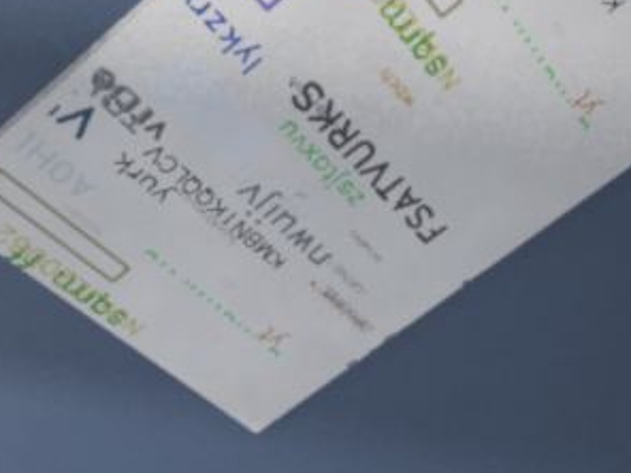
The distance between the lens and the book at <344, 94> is 244 mm.
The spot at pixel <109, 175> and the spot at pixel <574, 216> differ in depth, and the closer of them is the spot at pixel <109, 175>.
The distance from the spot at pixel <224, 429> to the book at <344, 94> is 156 mm.
